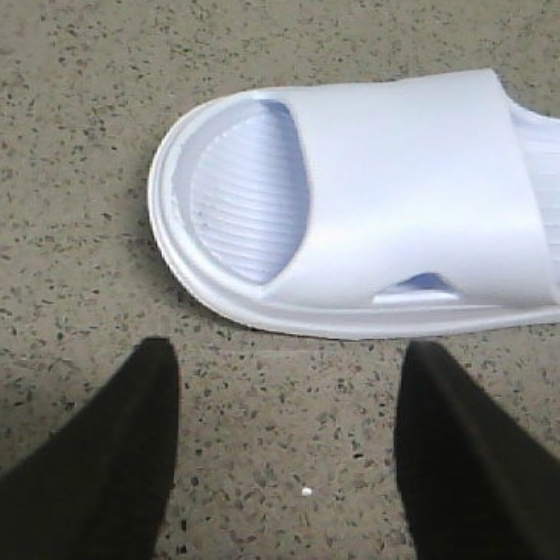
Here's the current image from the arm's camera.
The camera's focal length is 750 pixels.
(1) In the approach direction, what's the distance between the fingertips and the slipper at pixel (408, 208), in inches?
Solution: 4.9 inches
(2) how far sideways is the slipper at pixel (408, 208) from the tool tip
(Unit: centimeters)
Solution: right 3.8 centimeters
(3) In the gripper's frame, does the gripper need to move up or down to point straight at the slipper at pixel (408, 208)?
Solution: down
